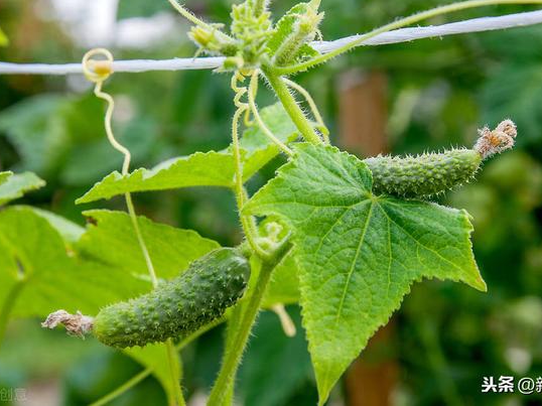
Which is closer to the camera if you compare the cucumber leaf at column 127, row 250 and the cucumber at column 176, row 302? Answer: The cucumber.
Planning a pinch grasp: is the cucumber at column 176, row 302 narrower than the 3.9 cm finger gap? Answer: Yep.
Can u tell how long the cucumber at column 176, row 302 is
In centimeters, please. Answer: 5.3 cm.
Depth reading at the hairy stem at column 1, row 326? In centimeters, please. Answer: 48.0 cm.
